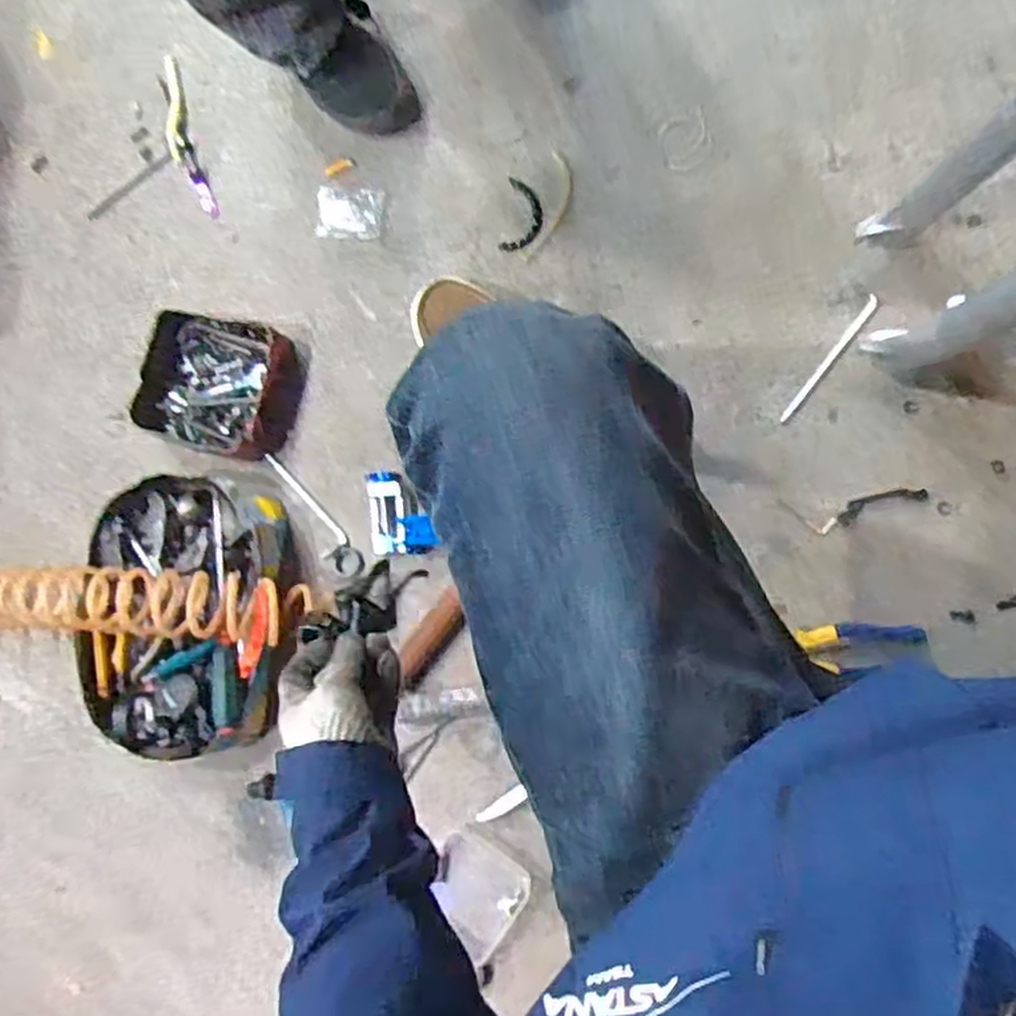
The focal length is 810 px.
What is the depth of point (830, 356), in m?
0.839
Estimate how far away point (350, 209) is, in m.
0.946
